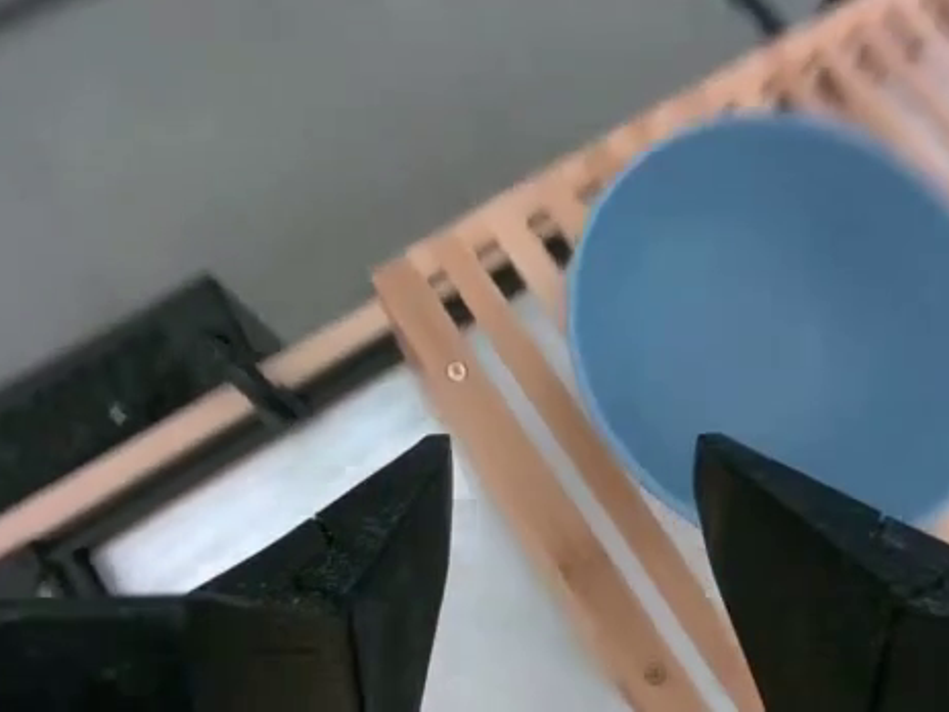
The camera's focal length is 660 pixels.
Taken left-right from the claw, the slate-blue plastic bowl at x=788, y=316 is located 9.6 cm to the right.
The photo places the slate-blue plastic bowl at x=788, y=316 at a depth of 25.9 cm.
